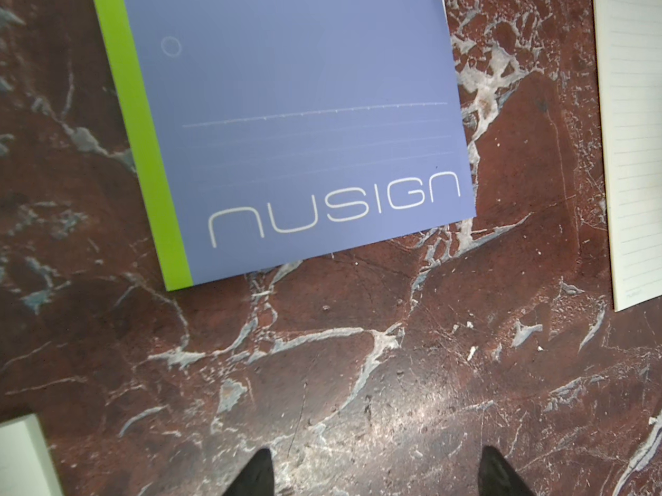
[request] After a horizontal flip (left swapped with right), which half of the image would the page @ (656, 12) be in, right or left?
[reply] left
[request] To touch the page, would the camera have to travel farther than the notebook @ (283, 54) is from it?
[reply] yes
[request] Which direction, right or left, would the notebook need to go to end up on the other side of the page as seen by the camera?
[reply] right
